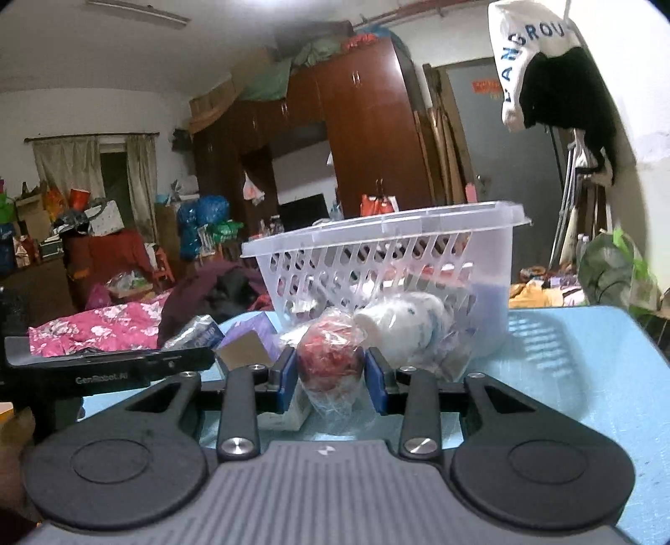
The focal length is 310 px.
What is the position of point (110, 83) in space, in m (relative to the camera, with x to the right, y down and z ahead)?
(-2.755, -2.455, 2.561)

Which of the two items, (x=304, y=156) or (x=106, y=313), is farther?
(x=304, y=156)

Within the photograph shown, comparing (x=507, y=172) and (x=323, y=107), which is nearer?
(x=507, y=172)

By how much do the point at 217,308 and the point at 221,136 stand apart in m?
2.791

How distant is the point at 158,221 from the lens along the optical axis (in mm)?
3379

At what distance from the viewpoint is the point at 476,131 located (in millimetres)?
2117

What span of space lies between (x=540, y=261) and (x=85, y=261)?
399.4cm

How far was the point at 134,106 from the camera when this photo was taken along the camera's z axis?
2997mm

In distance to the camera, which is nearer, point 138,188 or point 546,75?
point 546,75

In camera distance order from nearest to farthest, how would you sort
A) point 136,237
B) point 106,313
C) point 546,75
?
point 546,75
point 106,313
point 136,237

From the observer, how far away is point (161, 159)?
340.8 cm

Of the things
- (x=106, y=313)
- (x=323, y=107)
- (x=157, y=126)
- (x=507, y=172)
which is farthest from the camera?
(x=157, y=126)

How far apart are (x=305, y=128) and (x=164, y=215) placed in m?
2.003

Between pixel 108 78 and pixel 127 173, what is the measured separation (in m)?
1.316

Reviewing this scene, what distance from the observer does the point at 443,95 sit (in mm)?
2305

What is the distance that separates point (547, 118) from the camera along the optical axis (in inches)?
31.52

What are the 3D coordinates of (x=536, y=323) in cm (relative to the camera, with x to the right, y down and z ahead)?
(21.9, 4.6, 28.1)

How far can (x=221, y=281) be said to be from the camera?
1223 millimetres

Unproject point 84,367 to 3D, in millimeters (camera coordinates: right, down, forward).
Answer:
(-134, 47, 125)

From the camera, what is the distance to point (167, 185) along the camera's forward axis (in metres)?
3.486

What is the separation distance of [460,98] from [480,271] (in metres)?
2.568

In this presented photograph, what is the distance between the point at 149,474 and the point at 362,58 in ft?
9.205

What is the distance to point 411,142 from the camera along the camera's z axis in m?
2.150
